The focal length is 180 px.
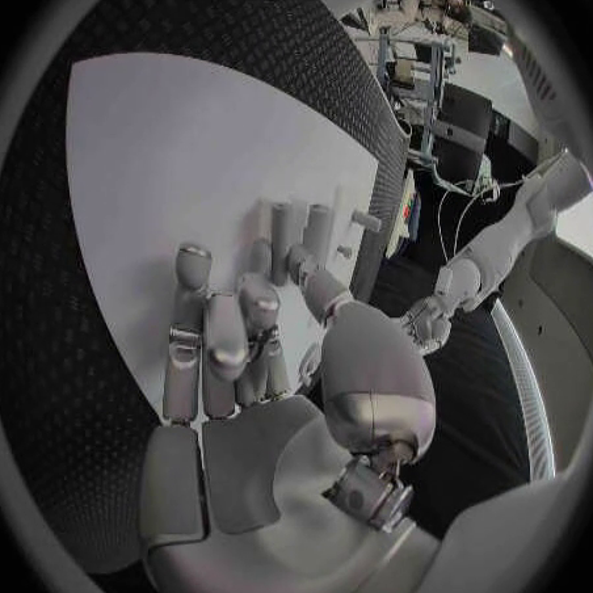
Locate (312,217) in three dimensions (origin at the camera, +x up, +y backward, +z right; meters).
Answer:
(0.053, -0.140, 0.014)

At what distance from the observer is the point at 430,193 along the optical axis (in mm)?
1699

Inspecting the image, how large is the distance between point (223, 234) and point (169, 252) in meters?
0.04

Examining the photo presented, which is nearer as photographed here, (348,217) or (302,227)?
(302,227)

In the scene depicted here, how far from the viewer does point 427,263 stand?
1757 mm

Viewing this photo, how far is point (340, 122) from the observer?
15.7 centimetres

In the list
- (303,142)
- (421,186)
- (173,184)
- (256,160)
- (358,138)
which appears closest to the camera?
(173,184)

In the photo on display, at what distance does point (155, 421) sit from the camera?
105 millimetres

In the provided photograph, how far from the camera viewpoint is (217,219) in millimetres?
99

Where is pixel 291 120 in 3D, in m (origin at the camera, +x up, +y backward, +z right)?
(0.110, -0.110, -0.003)

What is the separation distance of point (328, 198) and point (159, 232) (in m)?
0.17

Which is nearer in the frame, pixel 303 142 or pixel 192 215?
pixel 192 215

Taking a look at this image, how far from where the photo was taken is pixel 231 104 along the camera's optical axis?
74 millimetres

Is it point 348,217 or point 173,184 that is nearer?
point 173,184

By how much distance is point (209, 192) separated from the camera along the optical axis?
8.8 centimetres

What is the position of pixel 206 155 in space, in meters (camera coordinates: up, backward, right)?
(0.064, -0.078, -0.050)

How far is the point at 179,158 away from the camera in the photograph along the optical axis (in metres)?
0.07

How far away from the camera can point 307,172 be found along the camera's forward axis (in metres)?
0.15

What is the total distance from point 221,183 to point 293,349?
0.21 metres

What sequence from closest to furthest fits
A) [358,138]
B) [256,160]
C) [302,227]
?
[256,160]
[302,227]
[358,138]

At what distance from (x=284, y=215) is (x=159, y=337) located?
10.9 cm

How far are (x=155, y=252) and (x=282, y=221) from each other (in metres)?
0.08

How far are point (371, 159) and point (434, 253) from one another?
2.10 meters
